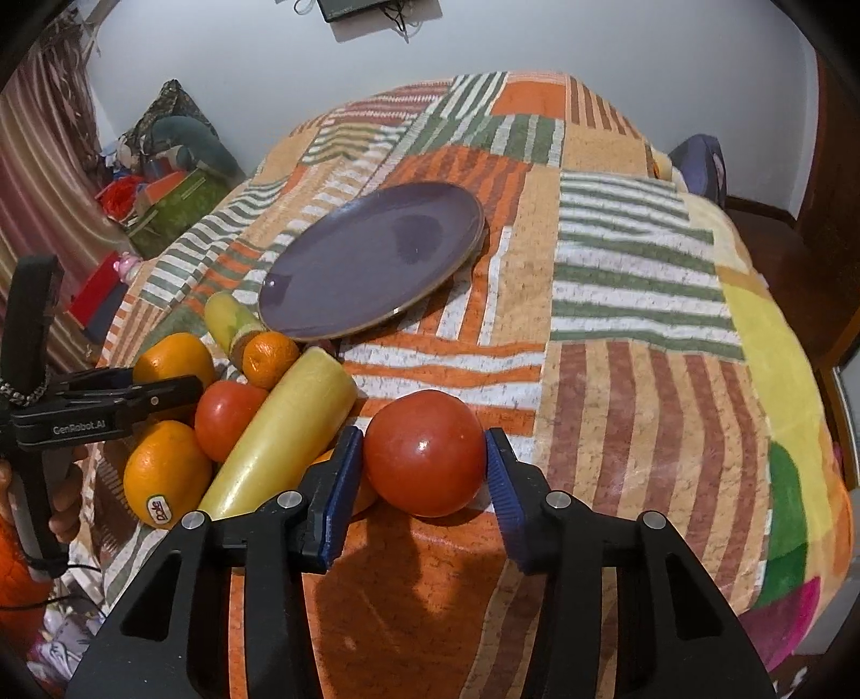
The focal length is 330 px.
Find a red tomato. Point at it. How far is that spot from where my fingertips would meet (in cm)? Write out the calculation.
Where the fingertips would meet: pixel (423, 448), depth ≈ 12.9 cm
Red tomato: pixel (424, 451), depth ≈ 10.0 cm
Ahead = object depth - fingertip depth = 10.0 - 12.9 = -2.9 cm
Right of the fingertips ≈ 0.0 cm
Down from the fingertips ≈ -0.7 cm
Distance = sqrt(ahead^2 + right^2 + down^2) = sqrt((-2.9)^2 + 0.0^2 + (-0.7)^2) = 3.0 cm
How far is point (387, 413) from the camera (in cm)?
11.5
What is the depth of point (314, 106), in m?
1.058
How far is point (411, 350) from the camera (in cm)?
18.5
